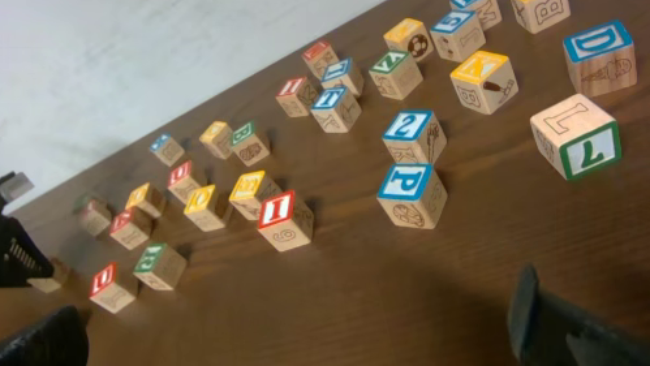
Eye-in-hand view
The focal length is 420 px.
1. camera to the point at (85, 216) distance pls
approx. 508 millimetres
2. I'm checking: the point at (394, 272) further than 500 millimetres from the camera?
no
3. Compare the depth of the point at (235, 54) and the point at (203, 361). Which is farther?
the point at (235, 54)
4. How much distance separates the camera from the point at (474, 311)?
approx. 228 millimetres
